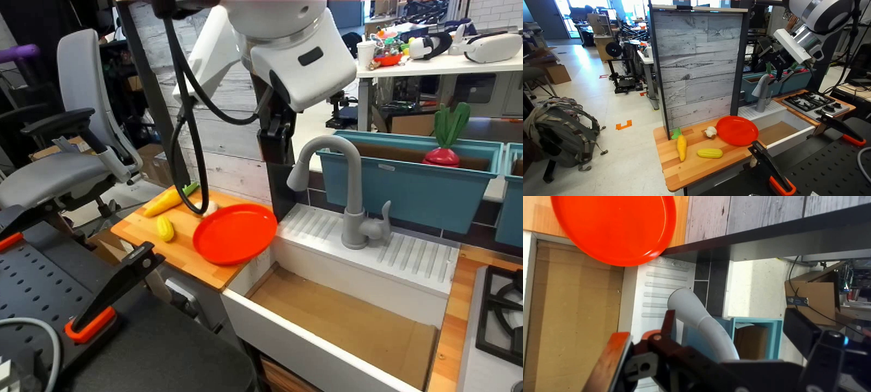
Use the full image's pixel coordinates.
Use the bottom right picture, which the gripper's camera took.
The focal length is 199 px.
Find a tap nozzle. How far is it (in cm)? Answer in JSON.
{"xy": [697, 316], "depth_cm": 23.4}
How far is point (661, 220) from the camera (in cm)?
35.1
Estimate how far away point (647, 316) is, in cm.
35.9
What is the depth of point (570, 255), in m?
0.36
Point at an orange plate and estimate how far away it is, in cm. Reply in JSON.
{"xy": [613, 226], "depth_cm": 31.3}
